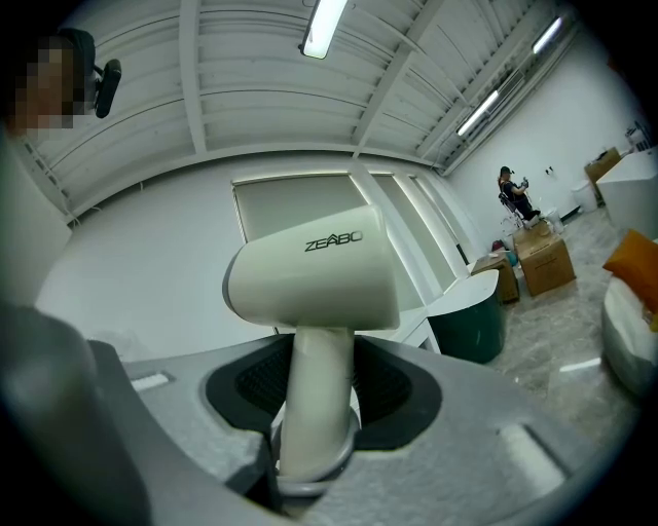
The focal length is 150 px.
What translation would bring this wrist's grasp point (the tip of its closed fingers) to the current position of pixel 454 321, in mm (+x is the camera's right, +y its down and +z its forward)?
(847, 338, 723)

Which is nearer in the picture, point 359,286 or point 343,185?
point 359,286

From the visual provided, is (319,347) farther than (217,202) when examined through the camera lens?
No

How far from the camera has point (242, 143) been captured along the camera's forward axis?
4.210 feet

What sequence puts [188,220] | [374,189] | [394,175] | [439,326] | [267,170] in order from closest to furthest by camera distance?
1. [439,326]
2. [188,220]
3. [267,170]
4. [374,189]
5. [394,175]

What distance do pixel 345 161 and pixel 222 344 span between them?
7.873ft

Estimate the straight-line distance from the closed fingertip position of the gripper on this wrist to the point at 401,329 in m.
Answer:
0.770

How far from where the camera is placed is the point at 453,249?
6.477 feet

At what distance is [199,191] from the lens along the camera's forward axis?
119.0cm

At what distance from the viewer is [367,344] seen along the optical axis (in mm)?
79

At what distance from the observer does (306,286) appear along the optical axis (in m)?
0.070

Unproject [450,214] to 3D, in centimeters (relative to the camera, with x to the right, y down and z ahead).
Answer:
(229.3, -90.1, 240.8)

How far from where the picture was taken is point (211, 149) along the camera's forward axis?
1.150 metres

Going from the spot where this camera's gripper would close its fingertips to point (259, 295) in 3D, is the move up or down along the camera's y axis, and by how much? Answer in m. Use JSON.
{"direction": "up", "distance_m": 0.034}

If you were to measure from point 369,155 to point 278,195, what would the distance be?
1.684 m

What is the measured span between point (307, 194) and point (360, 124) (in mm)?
1217

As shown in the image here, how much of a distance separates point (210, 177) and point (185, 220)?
0.552 meters

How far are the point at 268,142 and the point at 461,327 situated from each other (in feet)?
7.833

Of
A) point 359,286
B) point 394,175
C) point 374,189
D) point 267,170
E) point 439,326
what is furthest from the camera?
point 394,175

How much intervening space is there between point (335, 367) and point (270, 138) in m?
2.081

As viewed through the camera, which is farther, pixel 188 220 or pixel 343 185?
pixel 343 185

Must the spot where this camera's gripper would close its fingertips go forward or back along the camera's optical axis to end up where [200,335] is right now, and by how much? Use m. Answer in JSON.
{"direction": "forward", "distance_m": 0.756}

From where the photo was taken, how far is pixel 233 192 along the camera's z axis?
142.3 centimetres

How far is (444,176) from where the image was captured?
3.025 meters

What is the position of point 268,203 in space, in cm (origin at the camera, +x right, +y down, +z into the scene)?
(-62.2, -61.3, 151.9)

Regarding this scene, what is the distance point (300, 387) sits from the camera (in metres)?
0.072

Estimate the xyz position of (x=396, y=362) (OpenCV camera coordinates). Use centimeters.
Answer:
(3.1, 4.5, 6.0)
